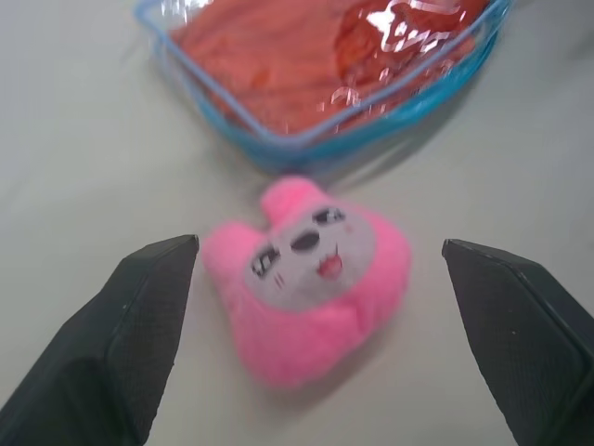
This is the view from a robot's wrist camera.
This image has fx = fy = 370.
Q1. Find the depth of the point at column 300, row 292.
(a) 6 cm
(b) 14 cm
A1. b

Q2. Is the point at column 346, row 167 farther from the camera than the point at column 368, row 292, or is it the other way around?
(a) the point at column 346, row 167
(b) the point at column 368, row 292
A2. a

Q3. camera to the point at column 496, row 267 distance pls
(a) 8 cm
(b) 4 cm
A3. a

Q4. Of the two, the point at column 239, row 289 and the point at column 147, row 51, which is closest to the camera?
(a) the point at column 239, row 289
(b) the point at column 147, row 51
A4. a

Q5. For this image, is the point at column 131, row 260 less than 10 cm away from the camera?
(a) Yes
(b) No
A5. a

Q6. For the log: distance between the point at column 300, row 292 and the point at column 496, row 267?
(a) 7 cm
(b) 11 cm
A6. a

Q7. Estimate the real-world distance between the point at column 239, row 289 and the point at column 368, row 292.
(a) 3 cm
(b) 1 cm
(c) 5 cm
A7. c

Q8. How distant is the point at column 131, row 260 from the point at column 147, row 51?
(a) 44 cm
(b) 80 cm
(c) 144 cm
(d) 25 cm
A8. d

